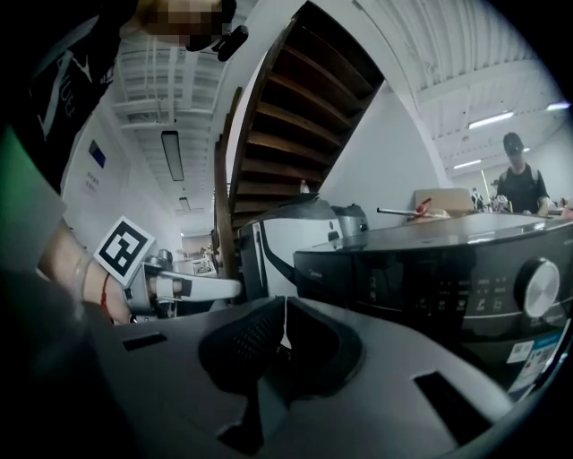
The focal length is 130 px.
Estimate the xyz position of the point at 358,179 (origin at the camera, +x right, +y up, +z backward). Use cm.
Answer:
(88.5, 63.6, -149.4)

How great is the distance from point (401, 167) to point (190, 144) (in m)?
2.92

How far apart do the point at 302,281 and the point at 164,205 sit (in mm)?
4113

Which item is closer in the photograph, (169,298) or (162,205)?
(169,298)

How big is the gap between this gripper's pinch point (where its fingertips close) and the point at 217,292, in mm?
90

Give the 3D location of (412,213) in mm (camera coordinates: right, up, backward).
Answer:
(880, 122, -741)

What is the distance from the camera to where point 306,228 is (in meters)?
0.66

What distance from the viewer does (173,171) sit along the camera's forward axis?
5.603 feet

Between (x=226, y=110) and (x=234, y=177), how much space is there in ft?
2.62

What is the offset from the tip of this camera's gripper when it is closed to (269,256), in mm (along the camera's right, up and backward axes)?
(-92, -89, -625)

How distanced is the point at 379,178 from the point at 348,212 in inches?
25.98

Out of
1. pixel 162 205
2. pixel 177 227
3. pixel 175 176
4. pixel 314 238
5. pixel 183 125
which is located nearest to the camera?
pixel 314 238

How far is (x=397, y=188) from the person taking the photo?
1.19m

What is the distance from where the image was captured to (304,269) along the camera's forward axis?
1.133 feet

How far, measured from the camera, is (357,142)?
1.39m

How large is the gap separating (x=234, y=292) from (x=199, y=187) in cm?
379.0

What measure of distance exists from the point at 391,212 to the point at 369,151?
3.294 ft

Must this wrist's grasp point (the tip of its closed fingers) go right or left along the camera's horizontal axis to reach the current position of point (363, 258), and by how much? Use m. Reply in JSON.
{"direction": "right", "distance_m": 0.135}

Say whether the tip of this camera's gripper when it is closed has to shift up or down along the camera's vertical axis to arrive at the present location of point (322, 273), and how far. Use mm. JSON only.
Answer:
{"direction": "down", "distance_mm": 43}

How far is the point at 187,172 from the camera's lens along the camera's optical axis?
2.30m

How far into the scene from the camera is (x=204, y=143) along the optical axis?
5.756 ft

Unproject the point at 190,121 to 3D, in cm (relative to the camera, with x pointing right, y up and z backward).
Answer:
(-128.9, 146.0, -126.3)

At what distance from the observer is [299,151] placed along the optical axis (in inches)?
54.18

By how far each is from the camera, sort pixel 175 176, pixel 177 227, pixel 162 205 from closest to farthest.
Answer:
pixel 175 176
pixel 162 205
pixel 177 227

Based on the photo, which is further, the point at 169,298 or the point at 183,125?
the point at 183,125

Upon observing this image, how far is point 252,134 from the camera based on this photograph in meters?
1.05

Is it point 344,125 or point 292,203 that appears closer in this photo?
point 292,203
